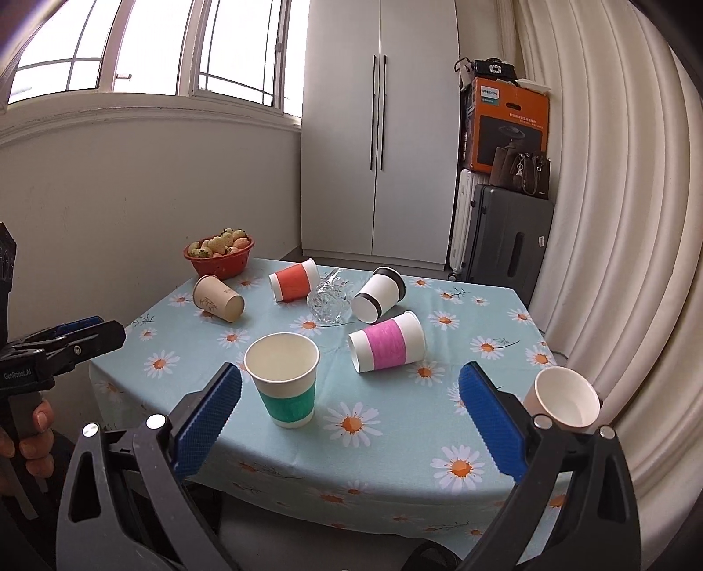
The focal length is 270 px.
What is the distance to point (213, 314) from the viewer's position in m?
0.48

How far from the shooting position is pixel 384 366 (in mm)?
347

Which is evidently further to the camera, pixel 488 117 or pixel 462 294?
pixel 488 117

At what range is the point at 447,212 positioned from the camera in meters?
1.59

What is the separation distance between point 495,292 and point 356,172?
1306mm

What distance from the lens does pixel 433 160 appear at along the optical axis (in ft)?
4.79

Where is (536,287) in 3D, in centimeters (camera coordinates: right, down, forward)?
(95.7, -2.1, 112.9)

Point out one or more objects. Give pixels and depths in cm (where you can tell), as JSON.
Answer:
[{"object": "clear glass", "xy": [330, 297]}, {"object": "green-banded paper cup", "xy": [286, 384], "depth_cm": 22.9}, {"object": "tan cup", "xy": [219, 299], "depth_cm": 43.5}, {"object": "beige cup", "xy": [565, 398], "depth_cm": 23.6}, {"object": "orange-banded cup", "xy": [293, 280], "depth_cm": 50.8}, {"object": "black-banded white cup", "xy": [379, 294], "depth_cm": 45.7}]

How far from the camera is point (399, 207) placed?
5.405ft

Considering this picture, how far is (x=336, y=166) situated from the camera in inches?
63.44

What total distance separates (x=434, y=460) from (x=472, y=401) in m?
0.20

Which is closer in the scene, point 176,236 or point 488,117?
point 176,236

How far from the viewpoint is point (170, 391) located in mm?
298

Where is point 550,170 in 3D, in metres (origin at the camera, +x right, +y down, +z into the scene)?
(1.037, -0.623, 0.981)

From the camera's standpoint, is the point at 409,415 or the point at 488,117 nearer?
the point at 409,415

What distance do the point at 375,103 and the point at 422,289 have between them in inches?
54.82

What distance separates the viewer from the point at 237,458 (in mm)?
249

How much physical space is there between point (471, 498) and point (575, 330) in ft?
3.42
